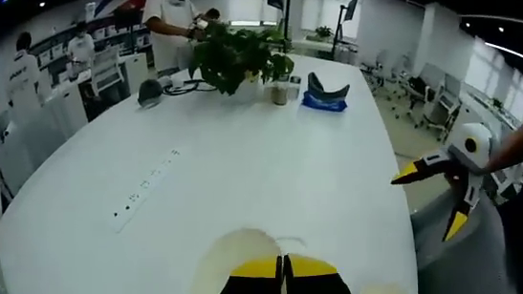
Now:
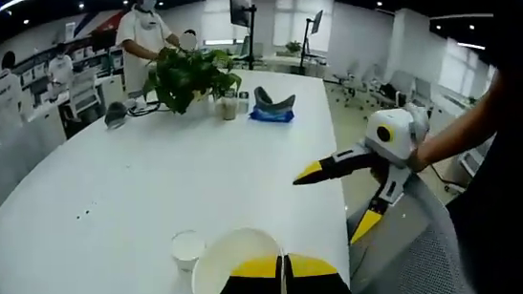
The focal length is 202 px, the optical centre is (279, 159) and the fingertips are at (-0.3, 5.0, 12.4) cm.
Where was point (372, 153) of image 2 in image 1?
[454, 159]
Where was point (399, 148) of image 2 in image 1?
[480, 158]
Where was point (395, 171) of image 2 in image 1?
[473, 178]
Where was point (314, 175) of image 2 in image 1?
[409, 176]
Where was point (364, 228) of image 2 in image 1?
[455, 228]
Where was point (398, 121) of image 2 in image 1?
[481, 135]
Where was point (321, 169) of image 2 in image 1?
[417, 171]
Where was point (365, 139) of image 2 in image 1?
[449, 146]
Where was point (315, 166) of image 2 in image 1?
[411, 167]
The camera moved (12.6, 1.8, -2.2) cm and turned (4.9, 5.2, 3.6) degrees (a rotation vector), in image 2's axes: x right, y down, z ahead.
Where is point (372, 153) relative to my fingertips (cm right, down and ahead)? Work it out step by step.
Match in image 1: (454, 159)
Lens distortion: too large to triangulate
Depth by eye ≈ 28.2 cm
Right of the camera ≈ 13.9 cm
Down from the camera ≈ -1.0 cm
Offset = (right, down, depth) - fingertips = (13.9, -1.0, 28.2) - (-0.3, 5.0, 12.4) = (14.2, -6.0, 15.8) cm
Between the fingers? no
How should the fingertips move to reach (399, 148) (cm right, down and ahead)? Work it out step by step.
Match in image 1: (480, 158)
Lens distortion: too large to triangulate
Depth by eye ≈ 23.4 cm
Right of the camera ≈ 15.8 cm
Down from the camera ≈ -1.5 cm
Offset = (right, down, depth) - fingertips = (15.8, -1.5, 23.4) - (-0.3, 5.0, 12.4) = (16.1, -6.5, 11.0) cm
Between the fingers? no
